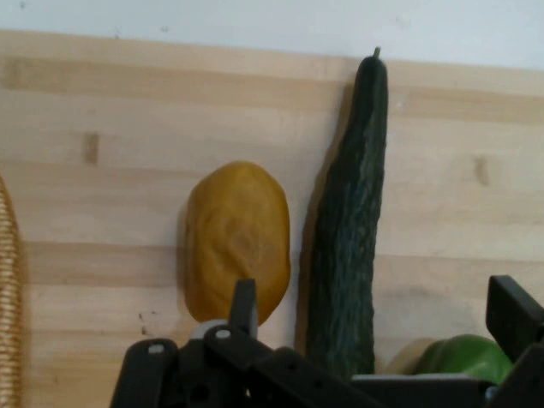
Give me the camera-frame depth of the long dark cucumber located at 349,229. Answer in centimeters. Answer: 28.2 centimetres
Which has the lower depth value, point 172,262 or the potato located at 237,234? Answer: The potato located at 237,234
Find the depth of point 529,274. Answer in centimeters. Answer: 32.3 centimetres
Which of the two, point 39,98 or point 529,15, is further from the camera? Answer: Point 529,15
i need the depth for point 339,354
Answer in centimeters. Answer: 25.8 centimetres
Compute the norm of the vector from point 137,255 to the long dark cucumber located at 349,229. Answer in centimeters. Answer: 12.1 centimetres
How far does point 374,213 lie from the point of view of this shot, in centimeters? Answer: 29.2 centimetres
